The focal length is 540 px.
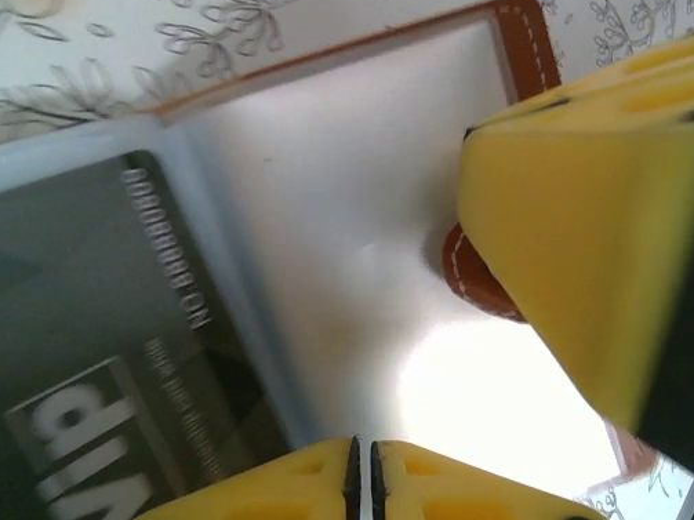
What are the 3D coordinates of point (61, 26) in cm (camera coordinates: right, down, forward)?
(-5.0, -4.1, 9.4)

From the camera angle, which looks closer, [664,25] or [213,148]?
[213,148]

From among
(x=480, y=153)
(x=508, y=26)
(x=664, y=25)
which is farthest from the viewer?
(x=664, y=25)

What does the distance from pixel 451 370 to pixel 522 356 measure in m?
0.015

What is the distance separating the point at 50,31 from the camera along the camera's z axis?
9.3cm

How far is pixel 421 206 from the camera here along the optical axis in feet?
0.321

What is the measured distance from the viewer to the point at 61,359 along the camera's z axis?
78 millimetres

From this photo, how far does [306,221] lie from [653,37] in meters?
0.188

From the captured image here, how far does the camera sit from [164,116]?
9.3 centimetres

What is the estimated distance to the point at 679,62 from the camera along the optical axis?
6.9cm

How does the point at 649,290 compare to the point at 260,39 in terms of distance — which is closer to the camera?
the point at 649,290

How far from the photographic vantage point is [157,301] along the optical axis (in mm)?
86

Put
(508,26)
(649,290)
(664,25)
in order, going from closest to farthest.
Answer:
(649,290) → (508,26) → (664,25)

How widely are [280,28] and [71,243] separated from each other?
6.7cm

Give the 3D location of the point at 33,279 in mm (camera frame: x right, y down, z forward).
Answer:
(-45, 3, 77)

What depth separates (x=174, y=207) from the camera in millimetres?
88

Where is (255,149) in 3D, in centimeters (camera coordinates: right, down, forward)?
(-1.5, -1.8, 9.1)

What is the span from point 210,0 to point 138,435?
84 millimetres

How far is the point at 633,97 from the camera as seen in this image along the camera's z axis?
0.198 feet

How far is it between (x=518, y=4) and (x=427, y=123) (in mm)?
28

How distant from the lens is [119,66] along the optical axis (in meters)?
0.099
